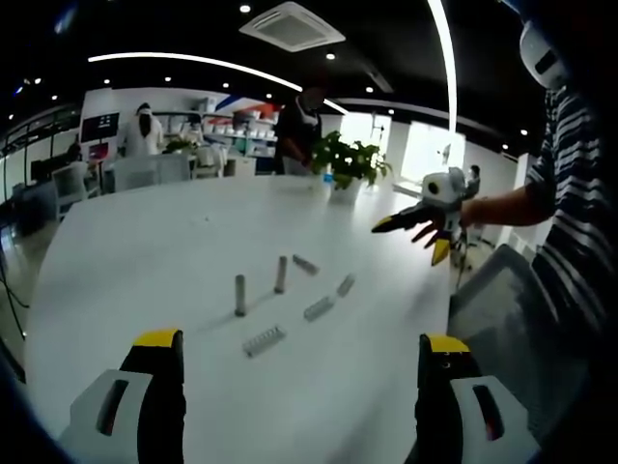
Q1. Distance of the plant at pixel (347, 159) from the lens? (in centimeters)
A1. roughly 86.9 centimeters

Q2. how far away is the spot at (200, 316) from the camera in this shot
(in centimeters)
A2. roughly 22.4 centimeters

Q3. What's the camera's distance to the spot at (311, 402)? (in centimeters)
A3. roughly 15.1 centimeters

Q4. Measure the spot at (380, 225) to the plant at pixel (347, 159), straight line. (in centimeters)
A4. roughly 58.9 centimeters

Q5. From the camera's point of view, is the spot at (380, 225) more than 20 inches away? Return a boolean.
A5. false

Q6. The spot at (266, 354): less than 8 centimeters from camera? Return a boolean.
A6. false

